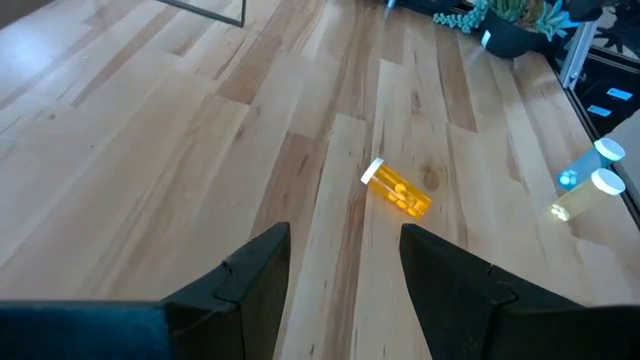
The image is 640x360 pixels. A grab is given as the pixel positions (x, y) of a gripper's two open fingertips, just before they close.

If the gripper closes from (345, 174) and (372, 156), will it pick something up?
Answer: No

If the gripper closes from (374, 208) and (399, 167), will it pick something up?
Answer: Yes

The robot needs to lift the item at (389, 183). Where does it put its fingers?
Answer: [[361, 168], [430, 214]]

